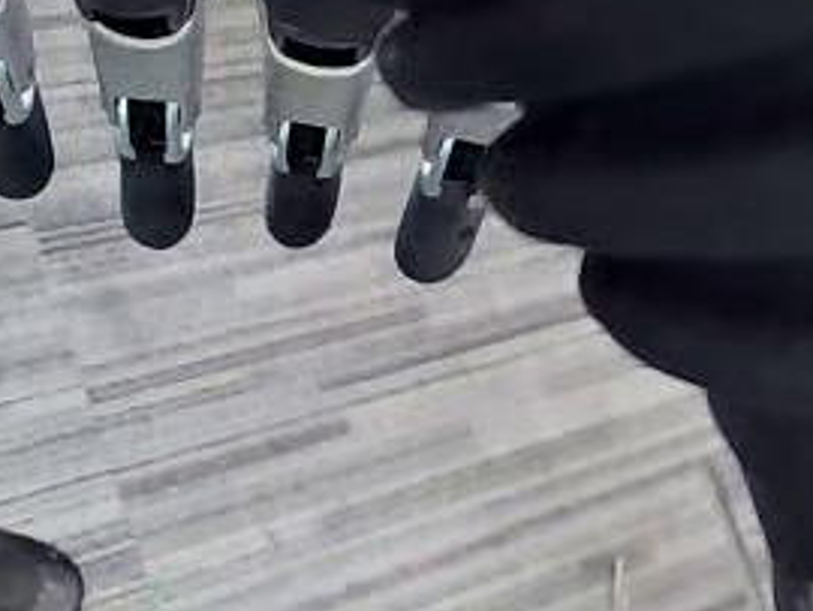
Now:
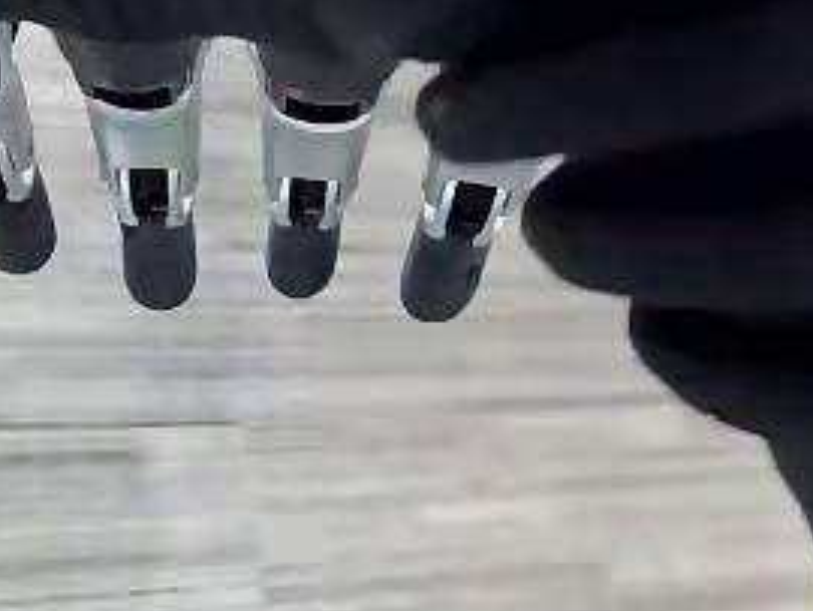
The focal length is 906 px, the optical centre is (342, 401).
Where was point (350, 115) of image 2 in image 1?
on the gripper
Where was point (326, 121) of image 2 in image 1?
on the gripper
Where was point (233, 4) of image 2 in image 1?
on the gripper
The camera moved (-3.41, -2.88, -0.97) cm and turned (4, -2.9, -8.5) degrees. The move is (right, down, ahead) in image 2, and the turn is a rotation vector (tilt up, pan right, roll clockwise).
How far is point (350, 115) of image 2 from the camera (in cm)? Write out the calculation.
Match in image 1: it moves with the camera, so can't triangulate
Depth ≈ 14.3 cm
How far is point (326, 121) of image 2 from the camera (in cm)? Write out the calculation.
Match in image 1: it moves with the camera, so can't triangulate
Depth ≈ 14.2 cm
